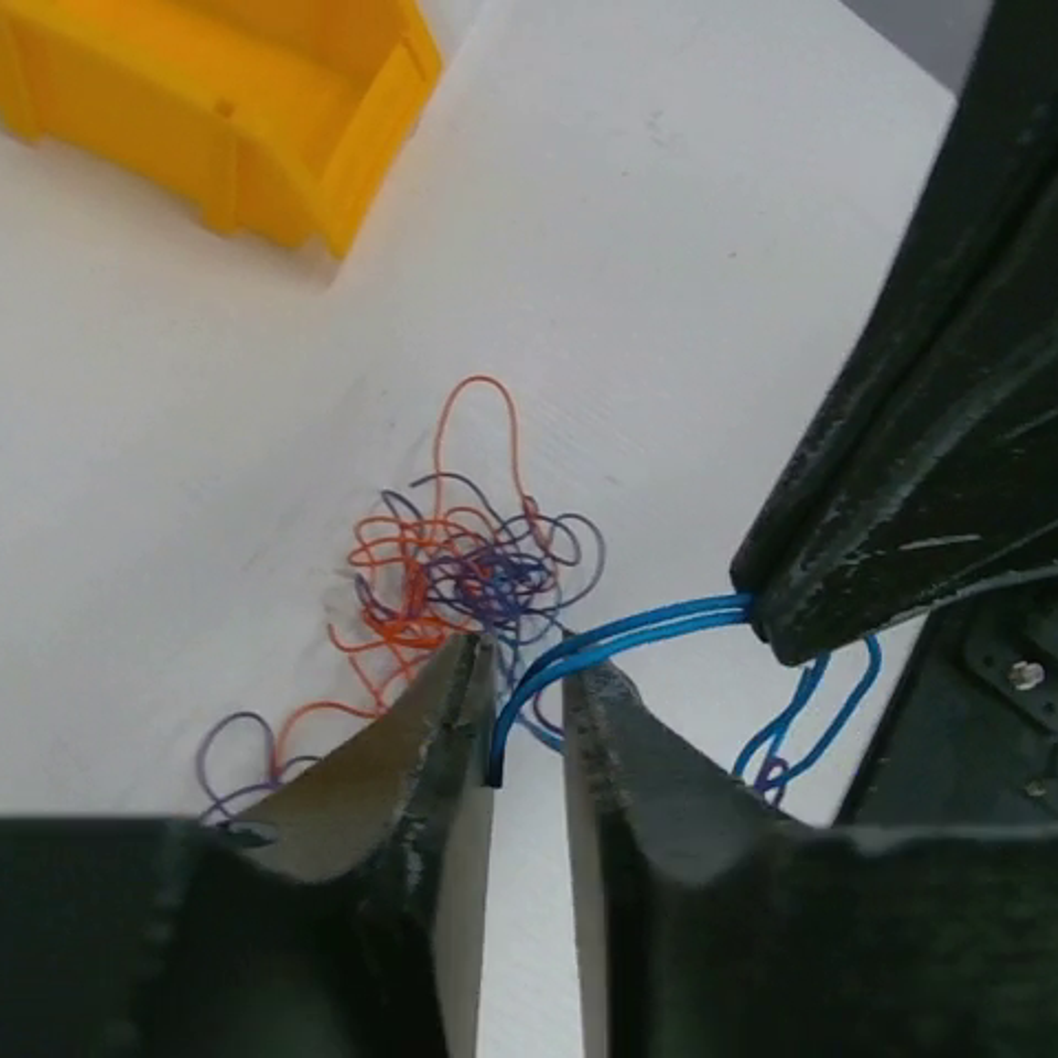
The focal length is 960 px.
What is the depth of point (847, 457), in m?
0.121
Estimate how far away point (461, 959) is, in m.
0.095
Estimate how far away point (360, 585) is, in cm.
39.8
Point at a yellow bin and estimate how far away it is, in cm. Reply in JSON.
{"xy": [241, 65], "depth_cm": 45.2}
